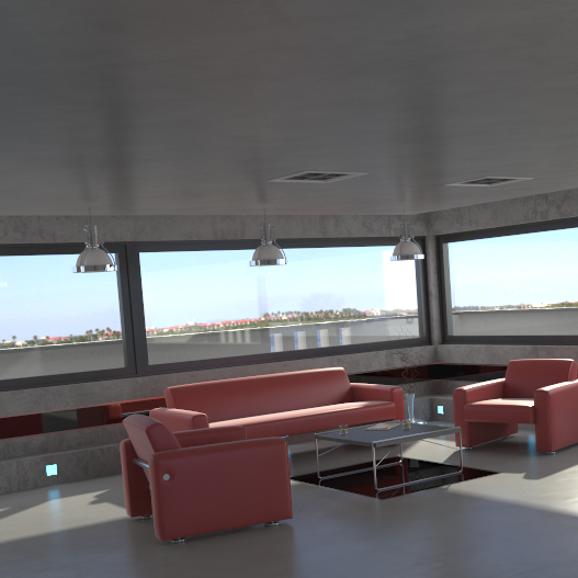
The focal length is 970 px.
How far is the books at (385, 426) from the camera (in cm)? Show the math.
Edge pixels: (366, 428), (401, 424)
Actual span ≈ 34.1 cm
Span in the image = √((401 − 366)² + (428 − 424)²) = 35 px
Depth = focal length × actual span ÷ span in the image = 970 × 34.1 ÷ 35 = 945.1 cm
